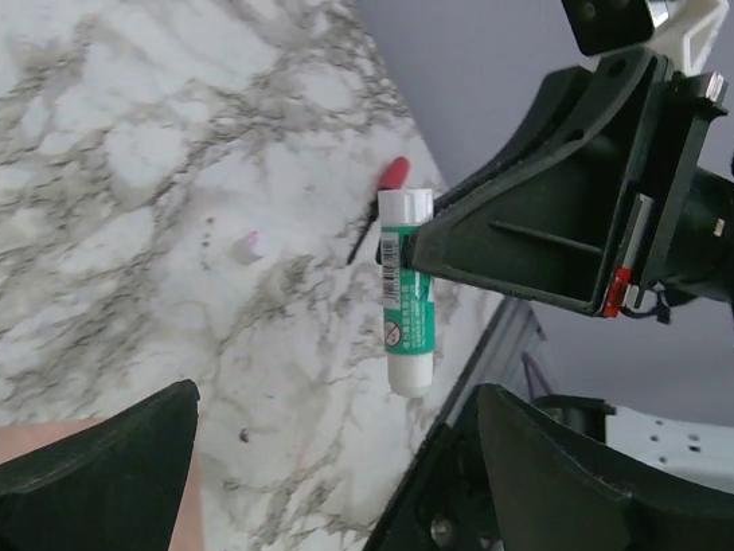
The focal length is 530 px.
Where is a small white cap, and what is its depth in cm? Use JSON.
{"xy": [412, 372], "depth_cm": 20.1}
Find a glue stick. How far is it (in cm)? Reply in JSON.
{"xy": [405, 208], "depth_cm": 19.1}
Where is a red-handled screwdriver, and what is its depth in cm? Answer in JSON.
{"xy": [393, 178], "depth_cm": 55.6}
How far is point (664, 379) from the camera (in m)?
0.73
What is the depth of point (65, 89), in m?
0.32
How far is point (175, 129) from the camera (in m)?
0.38
